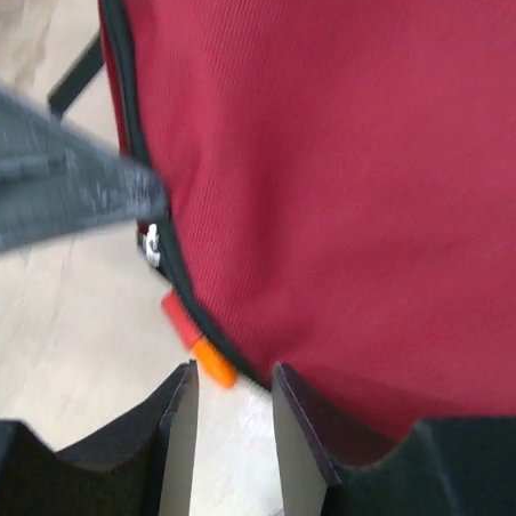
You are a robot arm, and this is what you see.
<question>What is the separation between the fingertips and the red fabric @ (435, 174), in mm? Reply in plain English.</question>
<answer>The gap from the gripper tips to the red fabric @ (435, 174) is around 90 mm.</answer>
